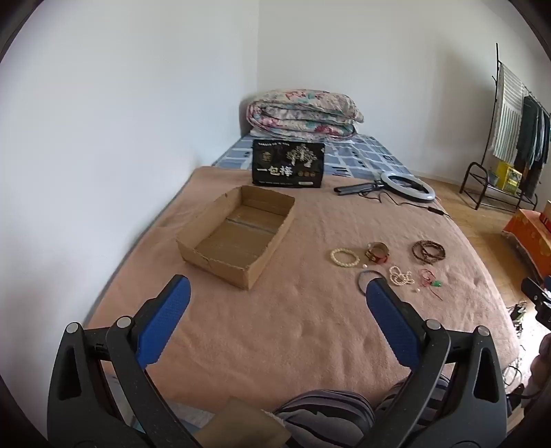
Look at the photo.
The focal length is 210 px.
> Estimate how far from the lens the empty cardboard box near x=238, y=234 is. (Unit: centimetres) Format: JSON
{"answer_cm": 48.1}
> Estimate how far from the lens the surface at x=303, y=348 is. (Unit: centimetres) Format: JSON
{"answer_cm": 27.8}
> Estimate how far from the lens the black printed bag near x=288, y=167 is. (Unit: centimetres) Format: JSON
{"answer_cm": 66.4}
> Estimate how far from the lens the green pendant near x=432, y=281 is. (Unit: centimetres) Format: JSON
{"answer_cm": 36.8}
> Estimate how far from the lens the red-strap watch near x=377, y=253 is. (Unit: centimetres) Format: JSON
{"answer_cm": 44.7}
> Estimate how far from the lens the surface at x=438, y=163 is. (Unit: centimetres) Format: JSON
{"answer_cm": 163.3}
